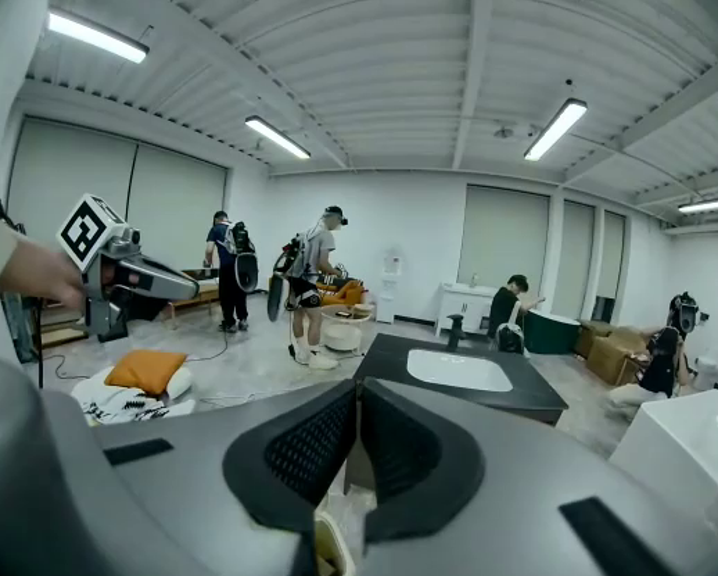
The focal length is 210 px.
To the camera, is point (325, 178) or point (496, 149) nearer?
point (496, 149)

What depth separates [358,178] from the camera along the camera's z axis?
365.3 cm

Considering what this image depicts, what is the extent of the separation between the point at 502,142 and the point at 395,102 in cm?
157.2

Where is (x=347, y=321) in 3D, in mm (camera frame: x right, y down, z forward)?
(-126, 357, 2229)

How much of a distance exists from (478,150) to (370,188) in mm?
1918

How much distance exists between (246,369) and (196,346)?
81.6 centimetres

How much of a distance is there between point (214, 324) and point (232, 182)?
2690 millimetres

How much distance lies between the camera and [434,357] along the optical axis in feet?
2.989

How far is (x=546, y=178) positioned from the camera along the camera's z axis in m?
2.468

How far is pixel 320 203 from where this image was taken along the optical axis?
396.1cm

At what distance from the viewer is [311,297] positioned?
6.177 feet

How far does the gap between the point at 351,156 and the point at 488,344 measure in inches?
155.04

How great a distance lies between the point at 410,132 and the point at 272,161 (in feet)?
9.996

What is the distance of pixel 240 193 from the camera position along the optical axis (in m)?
3.715

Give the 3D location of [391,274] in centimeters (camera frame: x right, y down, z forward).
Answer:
(53.9, -22.9, 343.7)

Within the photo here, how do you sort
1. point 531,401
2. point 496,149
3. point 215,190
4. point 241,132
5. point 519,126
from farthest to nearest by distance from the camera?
point 215,190 > point 241,132 > point 496,149 > point 519,126 > point 531,401

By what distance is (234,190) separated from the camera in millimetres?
3578

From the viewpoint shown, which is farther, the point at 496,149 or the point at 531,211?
the point at 531,211

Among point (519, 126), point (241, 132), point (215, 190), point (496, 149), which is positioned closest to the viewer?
point (519, 126)

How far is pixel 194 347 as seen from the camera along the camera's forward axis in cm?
199.7

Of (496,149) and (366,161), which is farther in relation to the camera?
(366,161)

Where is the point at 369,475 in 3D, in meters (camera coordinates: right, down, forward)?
(0.042, 0.830, 0.754)

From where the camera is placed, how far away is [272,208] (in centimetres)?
435.1
